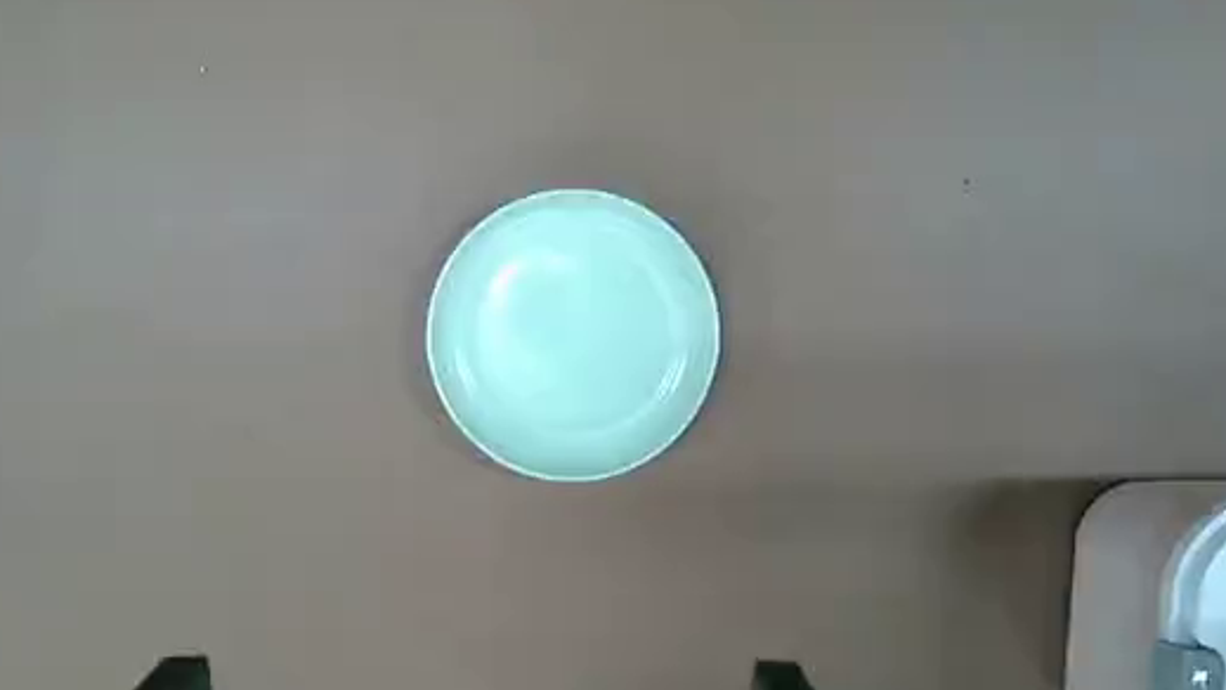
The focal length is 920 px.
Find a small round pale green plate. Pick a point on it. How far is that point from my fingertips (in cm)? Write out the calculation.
Where the fingertips would meet: pixel (487, 674), depth ≈ 15.6 cm
Small round pale green plate: pixel (575, 315), depth ≈ 63.6 cm
Ahead = object depth - fingertip depth = 63.6 - 15.6 = 48.0 cm
Right of the fingertips ≈ 3.6 cm
Down from the fingertips ≈ -9.3 cm
Straight-line distance = √(ahead² + right² + down²) = √(48.0² + 3.6² + (-9.3)²) = 49.0 cm
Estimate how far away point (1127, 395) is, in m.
0.652
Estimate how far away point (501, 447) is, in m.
0.636
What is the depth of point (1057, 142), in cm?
63.5
